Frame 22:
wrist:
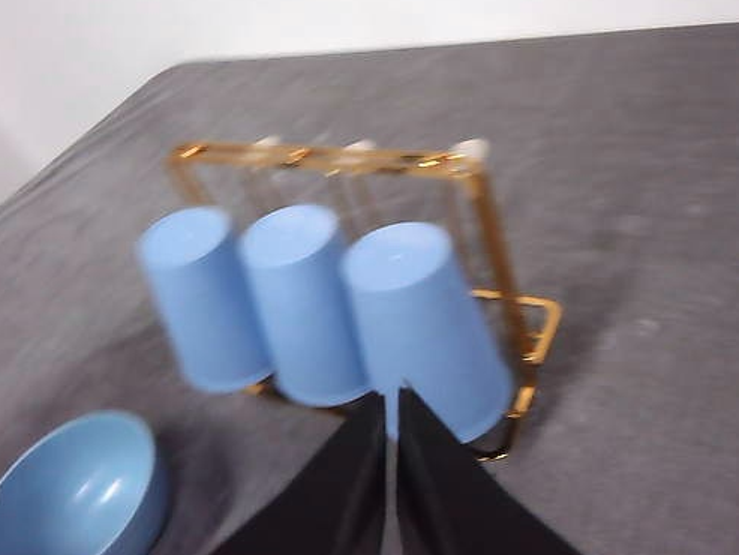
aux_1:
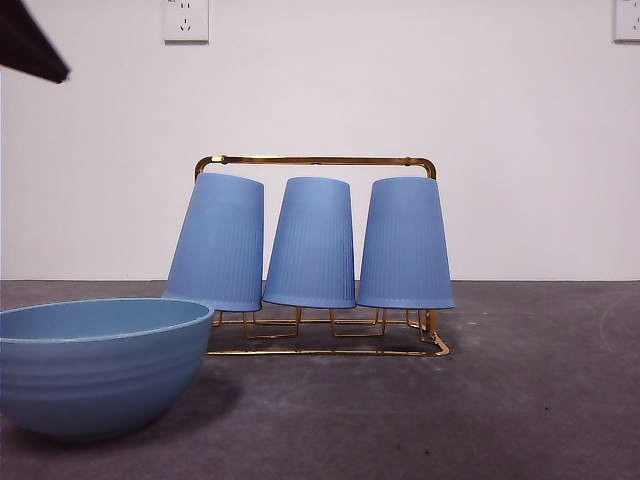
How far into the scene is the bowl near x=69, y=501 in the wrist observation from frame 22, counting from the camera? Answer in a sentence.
From where the picture was taken, the bowl near x=69, y=501 in the wrist observation from frame 22 is about 47.4 cm away.
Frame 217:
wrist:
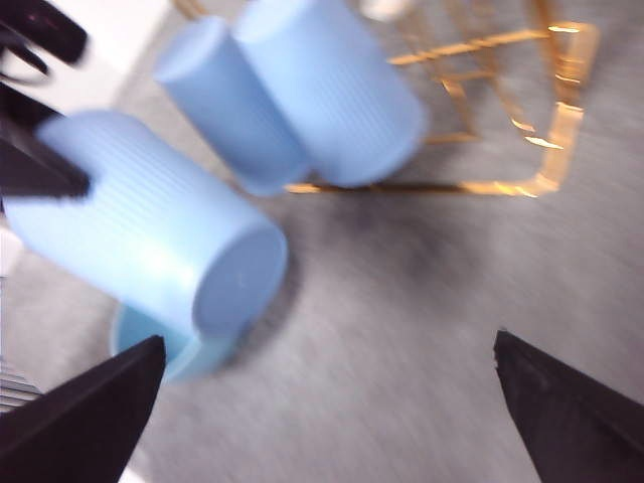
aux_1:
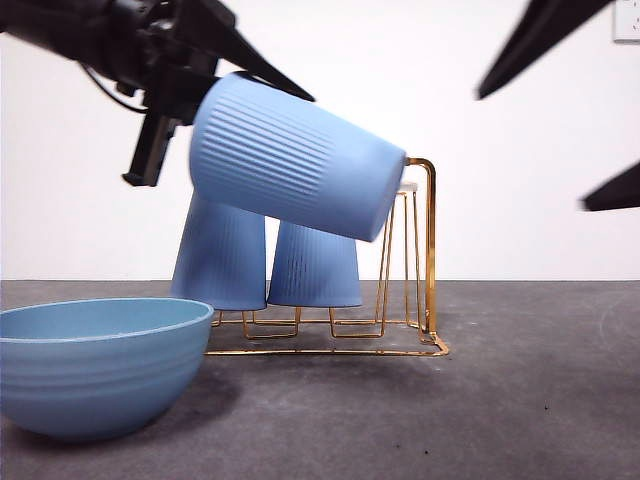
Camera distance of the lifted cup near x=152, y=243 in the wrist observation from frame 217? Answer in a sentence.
Judging by eye, the lifted cup near x=152, y=243 in the wrist observation from frame 217 is 19.0 cm from the camera.
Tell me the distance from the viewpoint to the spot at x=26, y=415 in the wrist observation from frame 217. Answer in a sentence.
The range from the camera to the spot at x=26, y=415 in the wrist observation from frame 217 is 8.2 cm.
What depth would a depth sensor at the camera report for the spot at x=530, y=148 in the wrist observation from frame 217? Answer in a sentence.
The distance from the camera to the spot at x=530, y=148 in the wrist observation from frame 217 is 28.0 cm.
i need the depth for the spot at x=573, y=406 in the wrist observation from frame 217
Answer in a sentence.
The camera sees the spot at x=573, y=406 in the wrist observation from frame 217 at a depth of 8.8 cm.
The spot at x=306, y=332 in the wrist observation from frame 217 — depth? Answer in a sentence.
From the lens, the spot at x=306, y=332 in the wrist observation from frame 217 is about 32.3 cm away.
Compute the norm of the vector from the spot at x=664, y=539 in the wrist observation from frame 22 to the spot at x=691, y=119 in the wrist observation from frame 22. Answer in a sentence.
The real-world distance between the spot at x=664, y=539 in the wrist observation from frame 22 and the spot at x=691, y=119 in the wrist observation from frame 22 is approximately 36.9 cm.
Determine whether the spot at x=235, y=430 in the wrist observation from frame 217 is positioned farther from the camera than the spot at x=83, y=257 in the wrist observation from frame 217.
Yes.
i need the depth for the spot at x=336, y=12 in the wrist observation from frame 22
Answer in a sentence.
The distance from the camera to the spot at x=336, y=12 in the wrist observation from frame 22 is 87.3 cm.
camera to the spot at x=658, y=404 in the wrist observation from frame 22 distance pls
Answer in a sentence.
Measured from the camera, the spot at x=658, y=404 in the wrist observation from frame 22 is 39.7 cm away.
